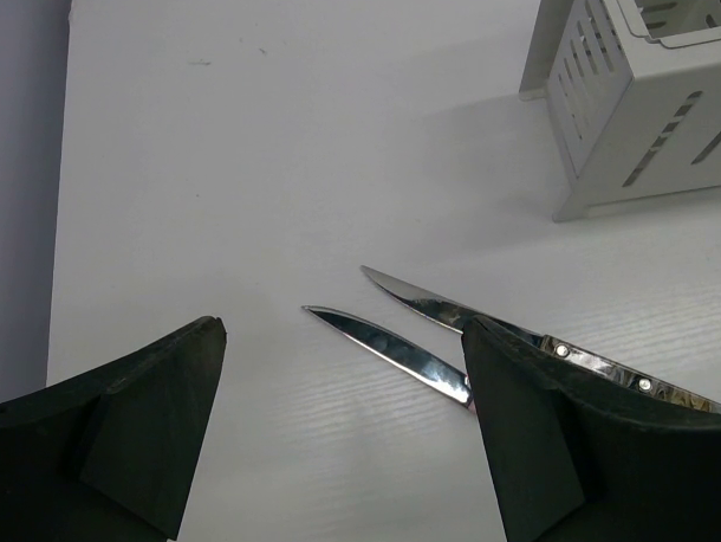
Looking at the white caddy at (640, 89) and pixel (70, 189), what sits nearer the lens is the white caddy at (640, 89).
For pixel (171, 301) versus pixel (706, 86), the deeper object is pixel (171, 301).
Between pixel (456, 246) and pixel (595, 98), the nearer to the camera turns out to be pixel (595, 98).
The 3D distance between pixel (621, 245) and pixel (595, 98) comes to 0.10 m.
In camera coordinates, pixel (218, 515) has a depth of 0.27 m.
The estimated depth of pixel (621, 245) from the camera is 0.29 m.
